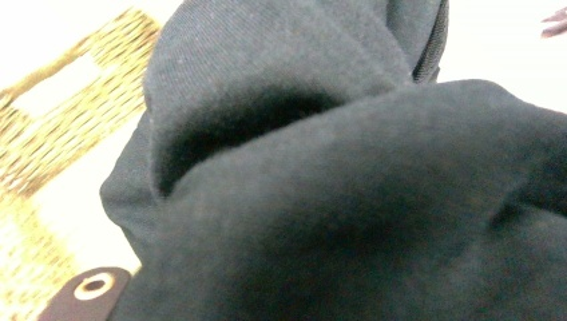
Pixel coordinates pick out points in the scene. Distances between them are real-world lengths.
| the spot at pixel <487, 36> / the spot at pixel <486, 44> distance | 0.016m. |
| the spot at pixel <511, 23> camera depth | 0.410m. |
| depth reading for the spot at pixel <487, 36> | 0.403m. |
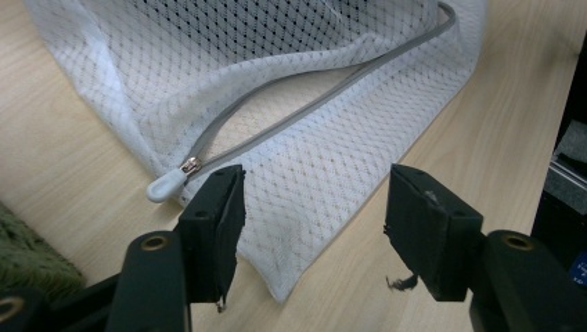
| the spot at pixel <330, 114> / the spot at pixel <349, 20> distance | 0.078m. |
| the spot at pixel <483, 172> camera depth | 0.198m. |
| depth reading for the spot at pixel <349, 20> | 0.218m. |
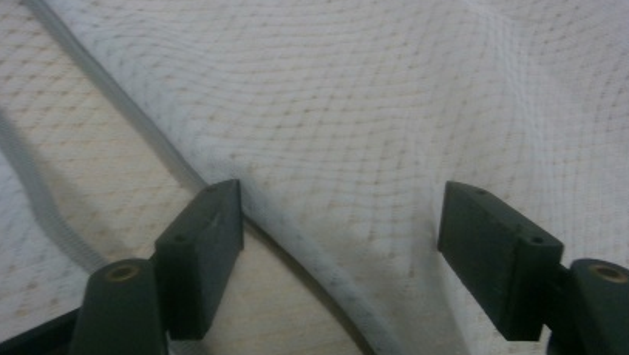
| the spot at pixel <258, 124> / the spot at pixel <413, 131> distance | 0.062m. |
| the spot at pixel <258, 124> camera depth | 0.120m. |
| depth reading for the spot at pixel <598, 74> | 0.180m. |
